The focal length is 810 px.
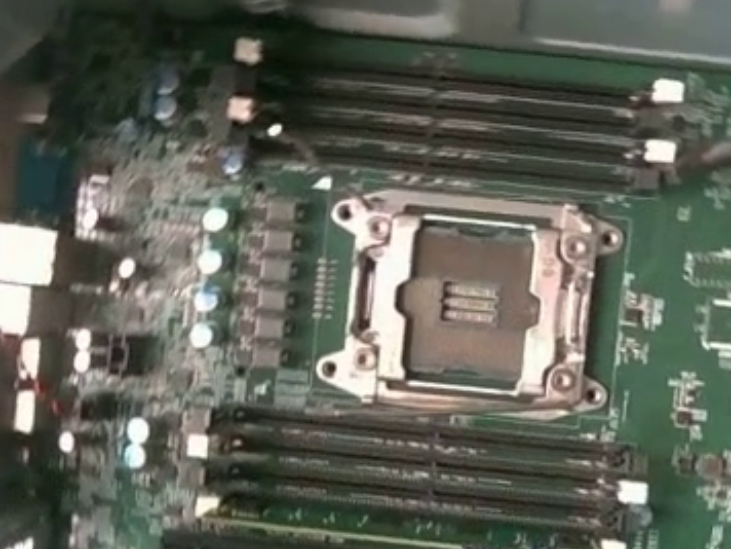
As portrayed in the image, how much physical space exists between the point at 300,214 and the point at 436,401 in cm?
8.2

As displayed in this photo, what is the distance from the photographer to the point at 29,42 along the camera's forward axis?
258 mm

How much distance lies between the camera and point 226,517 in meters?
0.294

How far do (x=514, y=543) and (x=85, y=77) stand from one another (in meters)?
0.229

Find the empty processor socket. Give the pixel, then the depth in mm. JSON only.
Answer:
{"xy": [463, 293], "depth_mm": 286}

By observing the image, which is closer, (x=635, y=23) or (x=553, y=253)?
(x=635, y=23)

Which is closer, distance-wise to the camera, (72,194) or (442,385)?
(442,385)

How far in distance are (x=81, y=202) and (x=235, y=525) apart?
130 mm

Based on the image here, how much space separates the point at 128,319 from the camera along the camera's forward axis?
30.4 centimetres

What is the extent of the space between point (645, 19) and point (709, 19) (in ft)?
0.064

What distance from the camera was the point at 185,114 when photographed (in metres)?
0.304

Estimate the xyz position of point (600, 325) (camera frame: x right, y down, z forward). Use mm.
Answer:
(84, 18, 280)

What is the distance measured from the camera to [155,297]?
303 mm

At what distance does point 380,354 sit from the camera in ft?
0.937

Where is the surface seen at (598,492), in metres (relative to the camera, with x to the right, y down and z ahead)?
(0.082, 0.076, 0.274)

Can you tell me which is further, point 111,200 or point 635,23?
point 111,200

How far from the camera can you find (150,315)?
0.303 metres

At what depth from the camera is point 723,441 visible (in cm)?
27.3
